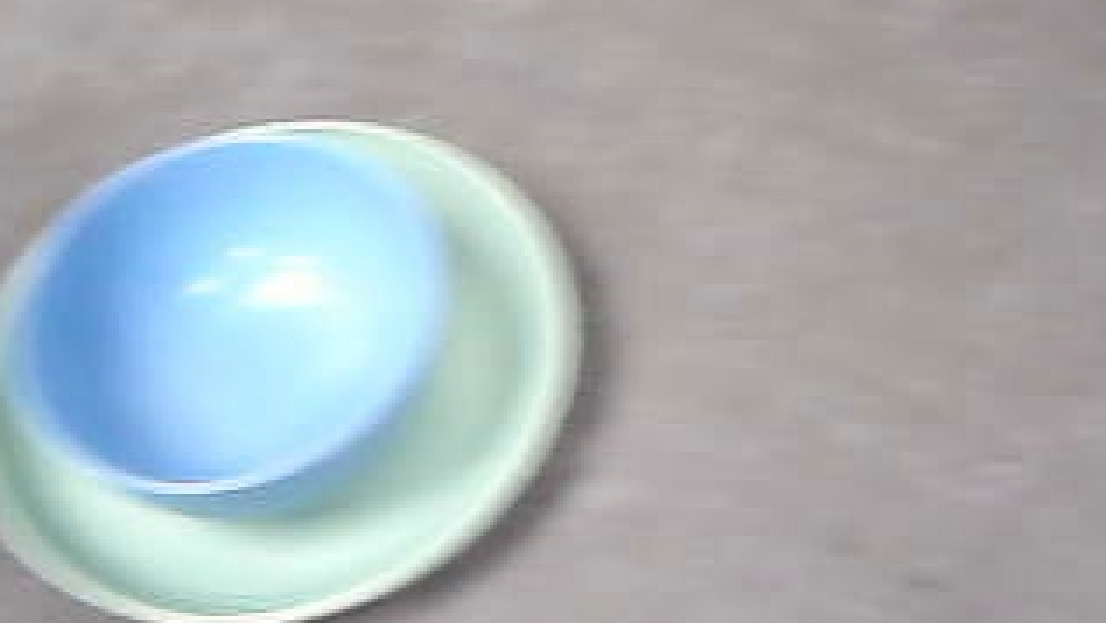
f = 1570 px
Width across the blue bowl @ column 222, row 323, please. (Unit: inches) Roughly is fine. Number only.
5
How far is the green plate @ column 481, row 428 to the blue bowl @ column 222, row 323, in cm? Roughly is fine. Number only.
10
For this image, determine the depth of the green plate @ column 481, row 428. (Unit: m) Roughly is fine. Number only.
0.50
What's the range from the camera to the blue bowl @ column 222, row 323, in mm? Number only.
527
